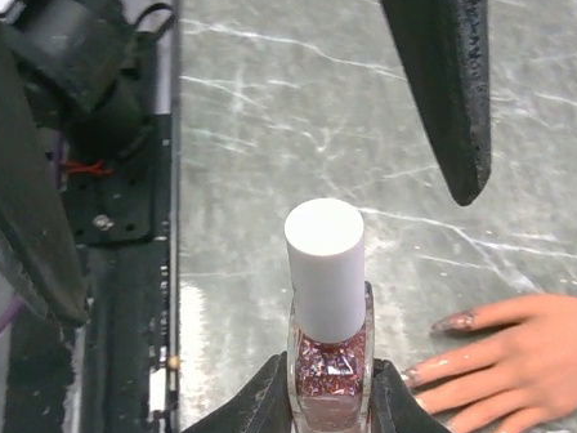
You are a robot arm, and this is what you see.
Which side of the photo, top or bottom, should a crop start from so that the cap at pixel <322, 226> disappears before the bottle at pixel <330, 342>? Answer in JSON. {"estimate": "top"}
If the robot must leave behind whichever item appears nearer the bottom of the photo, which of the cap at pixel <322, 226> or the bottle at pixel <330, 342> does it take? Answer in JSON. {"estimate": "the cap"}
